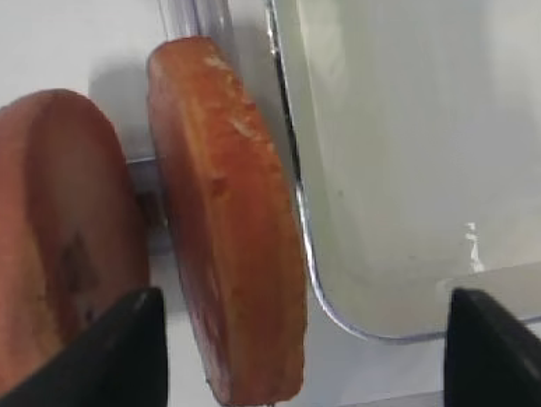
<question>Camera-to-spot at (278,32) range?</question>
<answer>It's roughly 21.9 cm from the lens.</answer>
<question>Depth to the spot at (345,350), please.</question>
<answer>It's 25.4 cm away.</answer>
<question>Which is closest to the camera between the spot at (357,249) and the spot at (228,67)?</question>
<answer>It's the spot at (228,67).</answer>
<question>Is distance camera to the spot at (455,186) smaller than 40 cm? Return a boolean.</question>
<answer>True</answer>
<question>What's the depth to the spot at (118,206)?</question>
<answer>It's about 20.3 cm away.</answer>
